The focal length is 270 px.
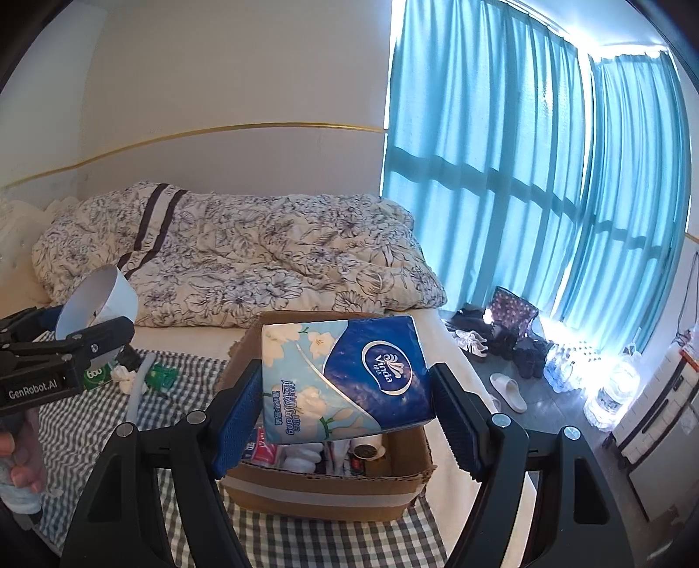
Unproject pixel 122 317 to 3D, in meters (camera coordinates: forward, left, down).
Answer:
(0.130, 0.149, 0.016)

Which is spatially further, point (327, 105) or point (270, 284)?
point (327, 105)

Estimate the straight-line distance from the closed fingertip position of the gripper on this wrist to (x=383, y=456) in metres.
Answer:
0.292

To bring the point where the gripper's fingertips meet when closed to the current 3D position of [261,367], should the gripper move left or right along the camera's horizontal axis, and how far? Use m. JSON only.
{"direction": "left", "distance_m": 0.037}

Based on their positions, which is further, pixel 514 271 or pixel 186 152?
pixel 514 271

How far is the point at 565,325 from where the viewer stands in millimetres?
1657

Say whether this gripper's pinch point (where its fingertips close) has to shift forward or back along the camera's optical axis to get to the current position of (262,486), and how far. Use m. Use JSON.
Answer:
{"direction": "forward", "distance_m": 0.073}

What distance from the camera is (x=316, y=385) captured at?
0.099 metres

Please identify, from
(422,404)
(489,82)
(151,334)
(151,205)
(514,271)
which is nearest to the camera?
(422,404)

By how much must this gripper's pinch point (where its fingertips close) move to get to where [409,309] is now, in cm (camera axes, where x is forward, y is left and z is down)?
(59.8, -16.3, 0.6)

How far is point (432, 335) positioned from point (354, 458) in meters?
0.390

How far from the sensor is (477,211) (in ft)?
4.653

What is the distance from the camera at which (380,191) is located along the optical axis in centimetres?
129.8

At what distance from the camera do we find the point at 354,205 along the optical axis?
871 millimetres

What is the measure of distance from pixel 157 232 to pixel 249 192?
53.5 centimetres

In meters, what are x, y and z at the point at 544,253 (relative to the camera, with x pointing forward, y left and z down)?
(1.588, -1.429, -0.296)

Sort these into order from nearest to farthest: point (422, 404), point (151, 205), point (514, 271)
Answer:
point (422, 404)
point (151, 205)
point (514, 271)

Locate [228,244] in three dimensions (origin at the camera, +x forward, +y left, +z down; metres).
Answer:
(0.852, 0.414, -0.167)

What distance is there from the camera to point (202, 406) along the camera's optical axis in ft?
1.341

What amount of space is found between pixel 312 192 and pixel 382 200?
1.574 ft

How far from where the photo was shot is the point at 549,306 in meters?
1.769

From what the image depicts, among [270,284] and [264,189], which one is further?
[264,189]

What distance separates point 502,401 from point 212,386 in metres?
1.321

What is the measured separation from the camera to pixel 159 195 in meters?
0.873

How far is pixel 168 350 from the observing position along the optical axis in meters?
0.536

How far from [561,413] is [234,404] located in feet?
5.549

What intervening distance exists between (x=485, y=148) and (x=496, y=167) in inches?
6.22
